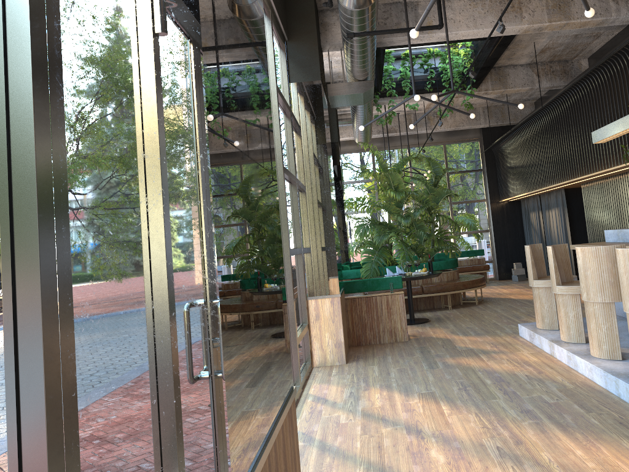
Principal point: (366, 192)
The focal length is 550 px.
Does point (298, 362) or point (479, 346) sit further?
point (479, 346)

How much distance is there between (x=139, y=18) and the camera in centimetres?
135

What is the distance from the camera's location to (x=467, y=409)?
13.7 feet

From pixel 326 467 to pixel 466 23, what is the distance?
573 centimetres

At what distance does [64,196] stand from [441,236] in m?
10.2

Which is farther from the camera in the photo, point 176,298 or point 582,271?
point 582,271

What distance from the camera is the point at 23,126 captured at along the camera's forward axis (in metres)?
1.26

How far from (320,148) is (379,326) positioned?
251cm

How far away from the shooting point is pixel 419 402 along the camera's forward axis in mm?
4449

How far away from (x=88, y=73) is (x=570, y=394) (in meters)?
4.18

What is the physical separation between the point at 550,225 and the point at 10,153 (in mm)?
11867

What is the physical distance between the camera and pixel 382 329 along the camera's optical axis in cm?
714

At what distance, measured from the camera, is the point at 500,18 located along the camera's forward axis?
509cm

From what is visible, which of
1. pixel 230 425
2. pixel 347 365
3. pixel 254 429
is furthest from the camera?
pixel 347 365

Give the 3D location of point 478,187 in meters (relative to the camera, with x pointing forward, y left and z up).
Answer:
(14.58, -3.00, 0.14)

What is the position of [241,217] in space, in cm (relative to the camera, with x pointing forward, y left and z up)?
(160, 37, -7)

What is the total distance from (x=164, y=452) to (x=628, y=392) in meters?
3.69

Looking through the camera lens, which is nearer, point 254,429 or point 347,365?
point 254,429

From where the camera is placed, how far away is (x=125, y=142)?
1.32 metres

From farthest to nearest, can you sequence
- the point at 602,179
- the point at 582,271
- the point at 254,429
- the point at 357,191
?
the point at 357,191, the point at 602,179, the point at 582,271, the point at 254,429

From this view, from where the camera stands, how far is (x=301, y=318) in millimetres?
6084

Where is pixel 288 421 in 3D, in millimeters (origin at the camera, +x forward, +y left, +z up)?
(2059, 294, -864)

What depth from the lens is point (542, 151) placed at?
1076cm
